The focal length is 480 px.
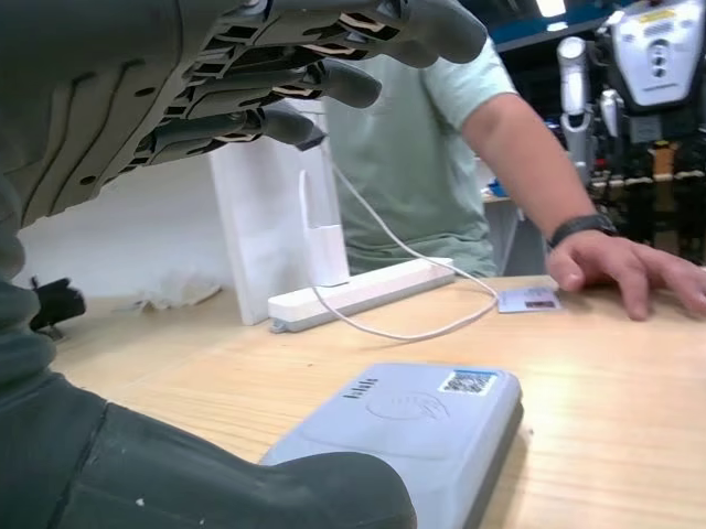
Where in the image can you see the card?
[530,298]

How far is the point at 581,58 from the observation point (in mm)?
2047

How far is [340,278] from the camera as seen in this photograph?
0.532m

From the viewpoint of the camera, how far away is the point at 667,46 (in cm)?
176.7

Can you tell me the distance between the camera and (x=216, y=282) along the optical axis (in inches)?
28.92

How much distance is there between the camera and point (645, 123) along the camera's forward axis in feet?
6.318

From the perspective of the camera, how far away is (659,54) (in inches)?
70.15

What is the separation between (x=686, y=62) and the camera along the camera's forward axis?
1.751 meters
